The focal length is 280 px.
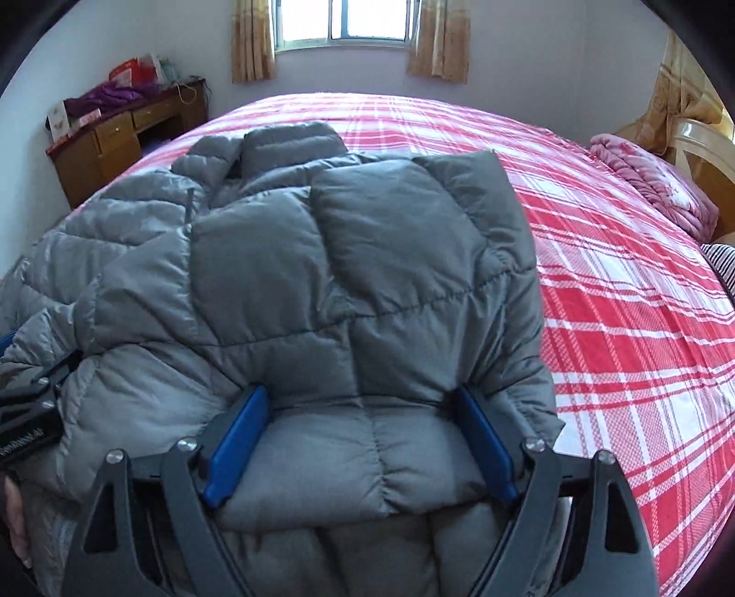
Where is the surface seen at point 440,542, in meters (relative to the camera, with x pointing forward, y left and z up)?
(0.065, -0.026, -0.074)

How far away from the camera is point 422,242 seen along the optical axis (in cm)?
11.3

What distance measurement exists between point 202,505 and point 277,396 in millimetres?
61

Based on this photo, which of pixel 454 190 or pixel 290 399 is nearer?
pixel 290 399

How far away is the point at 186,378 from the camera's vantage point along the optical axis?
10.3cm

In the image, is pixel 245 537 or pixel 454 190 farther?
pixel 454 190

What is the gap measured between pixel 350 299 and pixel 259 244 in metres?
0.05

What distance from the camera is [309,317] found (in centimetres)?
10.9

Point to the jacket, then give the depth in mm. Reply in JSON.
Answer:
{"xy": [321, 321], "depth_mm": 108}

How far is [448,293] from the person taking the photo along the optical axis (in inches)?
4.25

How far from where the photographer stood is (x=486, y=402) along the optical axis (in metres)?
0.09

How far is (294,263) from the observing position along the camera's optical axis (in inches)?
4.46

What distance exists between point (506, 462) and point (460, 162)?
0.15 metres

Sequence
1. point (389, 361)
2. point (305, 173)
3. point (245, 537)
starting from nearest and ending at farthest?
point (245, 537), point (389, 361), point (305, 173)

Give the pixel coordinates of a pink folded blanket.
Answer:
(652,179)

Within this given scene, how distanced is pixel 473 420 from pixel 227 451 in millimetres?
81

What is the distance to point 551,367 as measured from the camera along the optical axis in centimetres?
12.7

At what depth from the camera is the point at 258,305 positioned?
111 mm

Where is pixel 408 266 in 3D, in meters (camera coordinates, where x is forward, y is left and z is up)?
(0.110, -0.020, 0.019)
